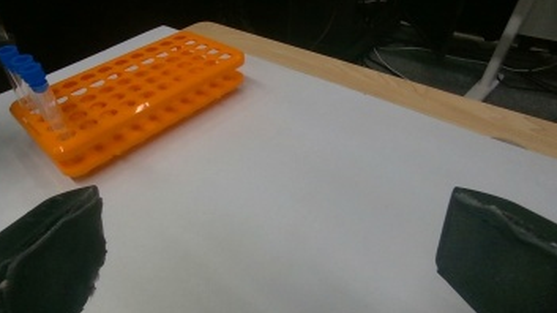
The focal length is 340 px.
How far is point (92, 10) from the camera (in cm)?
107.0
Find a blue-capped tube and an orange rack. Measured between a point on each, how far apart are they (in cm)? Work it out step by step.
Blue-capped tube: at (32, 73), depth ~ 26.5 cm
Orange rack: at (131, 97), depth ~ 35.6 cm
Difference in the image plane ~ 5.1 cm
Depth difference = 35.6 - 26.5 = 9.1 cm
Straight-line distance = sqrt(difference in the image plane**2 + depth difference**2) = sqrt(5.1**2 + 9.1**2) = 10.4 cm
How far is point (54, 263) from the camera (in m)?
0.063
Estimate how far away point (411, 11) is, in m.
1.730
